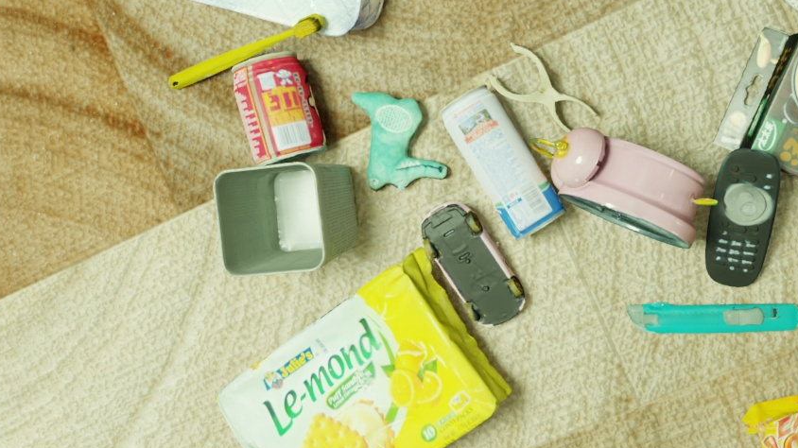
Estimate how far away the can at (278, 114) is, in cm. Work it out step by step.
Opposite edges: (263, 55), (291, 158)
Real size ≈ 9.7 cm
Size in pixels = √((291 − 263)² + (158 − 55)²) = 107 px
Focal length ≈ 870 px
Depth = focal length × real size ÷ size in pixels = 870 × 9.7 ÷ 107 = 78.9 cm
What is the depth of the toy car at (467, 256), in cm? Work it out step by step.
Opposite edges: (434, 208), (507, 321)
Real size ≈ 12.1 cm
Size in pixels = √((507 − 434)² + (321 − 208)²) = 135 px
Depth = focal length × real size ÷ size in pixels = 870 × 12.1 ÷ 135 = 78.0 cm
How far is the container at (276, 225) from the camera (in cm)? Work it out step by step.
Opposite edges: (218, 221), (358, 221)
Real size ≈ 12.3 cm
Size in pixels = 358 − 218 = 140 px
Depth = focal length × real size ÷ size in pixels = 870 × 12.3 ÷ 140 = 76.4 cm
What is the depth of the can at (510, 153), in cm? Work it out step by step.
Opposite edges: (461, 96), (543, 227)
Real size ≈ 13.7 cm
Size in pixels = √((543 − 461)² + (227 − 96)²) = 155 px
Depth = focal length × real size ÷ size in pixels = 870 × 13.7 ÷ 155 = 76.9 cm
